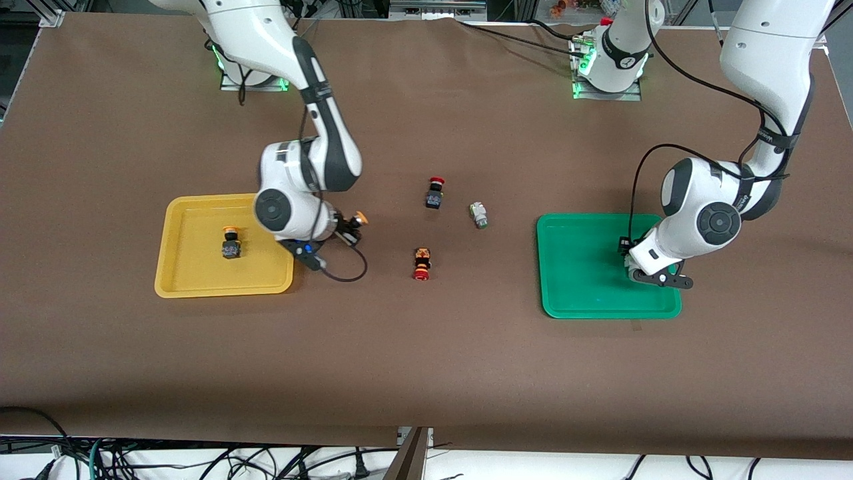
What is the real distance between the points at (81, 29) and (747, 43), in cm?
170.2
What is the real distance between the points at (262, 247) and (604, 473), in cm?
95.0
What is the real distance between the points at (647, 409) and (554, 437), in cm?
22.3
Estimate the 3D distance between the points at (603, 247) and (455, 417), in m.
0.551
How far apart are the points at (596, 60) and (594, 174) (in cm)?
32.0
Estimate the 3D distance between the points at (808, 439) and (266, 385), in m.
1.222
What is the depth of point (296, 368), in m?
1.005
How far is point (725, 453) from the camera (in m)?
0.951
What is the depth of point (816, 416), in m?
0.979
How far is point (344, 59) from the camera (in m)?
1.285
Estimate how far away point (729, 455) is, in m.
0.951
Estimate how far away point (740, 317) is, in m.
1.046
